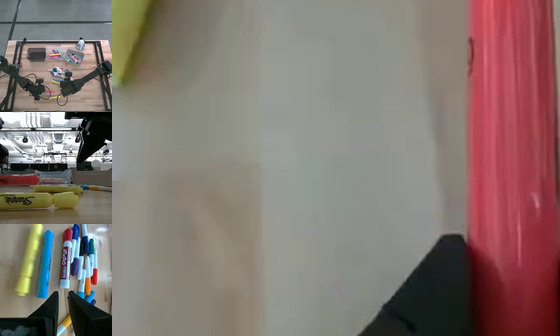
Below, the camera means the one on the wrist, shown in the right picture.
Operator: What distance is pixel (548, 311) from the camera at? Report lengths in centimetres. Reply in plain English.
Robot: Looking through the camera, pixel (548, 311) is about 8.6 cm away.
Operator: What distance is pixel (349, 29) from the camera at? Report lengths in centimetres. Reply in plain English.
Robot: Looking through the camera, pixel (349, 29) is about 16.0 cm away.
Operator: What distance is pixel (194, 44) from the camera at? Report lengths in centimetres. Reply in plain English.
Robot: Looking through the camera, pixel (194, 44) is about 16.8 cm away.
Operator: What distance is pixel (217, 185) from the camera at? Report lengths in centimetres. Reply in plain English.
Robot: Looking through the camera, pixel (217, 185) is about 15.6 cm away.
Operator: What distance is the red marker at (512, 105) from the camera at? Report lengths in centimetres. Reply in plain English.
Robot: Looking through the camera, the red marker at (512, 105) is about 9.5 cm away.
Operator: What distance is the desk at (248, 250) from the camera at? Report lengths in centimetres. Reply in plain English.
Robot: Looking through the camera, the desk at (248, 250) is about 15.0 cm away.
